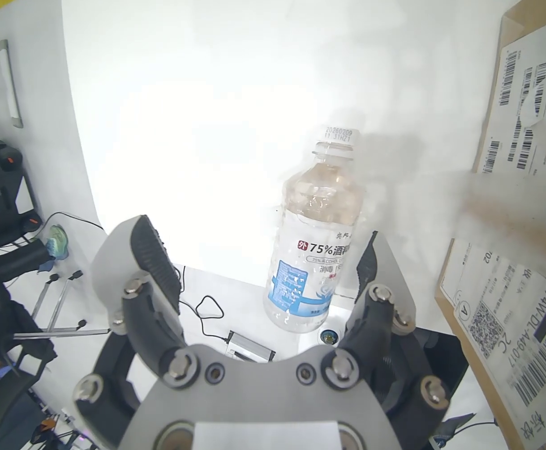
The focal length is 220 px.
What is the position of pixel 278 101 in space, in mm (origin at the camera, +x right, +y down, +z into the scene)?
(5, -109, 187)

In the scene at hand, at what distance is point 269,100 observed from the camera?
188 mm

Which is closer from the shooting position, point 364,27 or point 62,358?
point 364,27

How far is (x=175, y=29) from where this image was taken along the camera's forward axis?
0.183 m

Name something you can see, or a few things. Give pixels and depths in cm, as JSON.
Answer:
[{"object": "table", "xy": [185, 96], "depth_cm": 20.5}]

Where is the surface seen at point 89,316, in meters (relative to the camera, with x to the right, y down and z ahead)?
(-1.569, 0.786, 1.685)

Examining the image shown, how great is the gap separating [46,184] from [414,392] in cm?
190.9

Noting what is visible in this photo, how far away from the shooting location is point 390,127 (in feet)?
0.567

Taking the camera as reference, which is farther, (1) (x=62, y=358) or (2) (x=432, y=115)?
(1) (x=62, y=358)

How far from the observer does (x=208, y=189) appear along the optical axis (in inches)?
9.45

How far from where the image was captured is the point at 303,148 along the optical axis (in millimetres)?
197

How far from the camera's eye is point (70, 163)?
110.1 cm

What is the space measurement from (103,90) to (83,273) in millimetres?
1795

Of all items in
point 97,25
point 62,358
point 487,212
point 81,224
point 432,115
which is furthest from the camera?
point 62,358

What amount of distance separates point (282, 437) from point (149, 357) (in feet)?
0.136

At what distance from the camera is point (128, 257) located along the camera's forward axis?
0.252ft

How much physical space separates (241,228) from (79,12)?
30.3 cm

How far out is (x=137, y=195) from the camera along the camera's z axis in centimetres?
27.1
